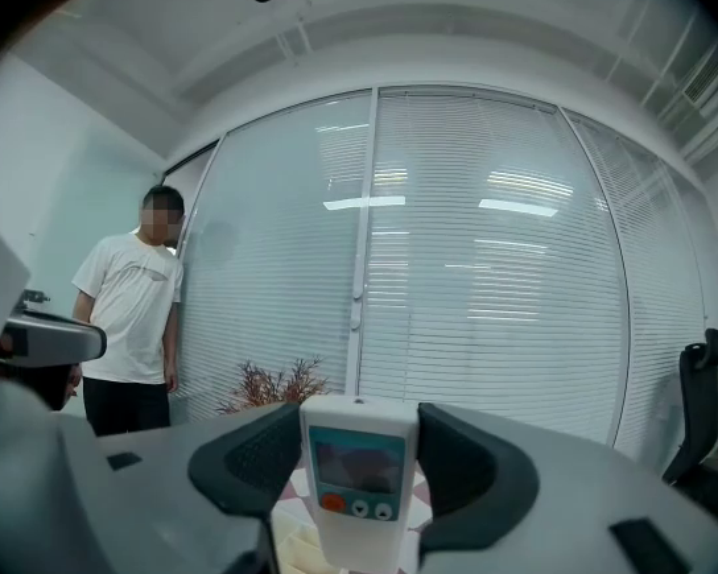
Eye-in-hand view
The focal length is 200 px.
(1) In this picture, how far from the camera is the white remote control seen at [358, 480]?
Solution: Approx. 7.1 centimetres.
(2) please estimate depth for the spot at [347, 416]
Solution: Approx. 7.6 centimetres.
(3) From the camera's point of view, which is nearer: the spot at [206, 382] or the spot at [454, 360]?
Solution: The spot at [454, 360].
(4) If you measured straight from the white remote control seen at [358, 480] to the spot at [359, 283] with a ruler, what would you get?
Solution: Approx. 57.8 centimetres.
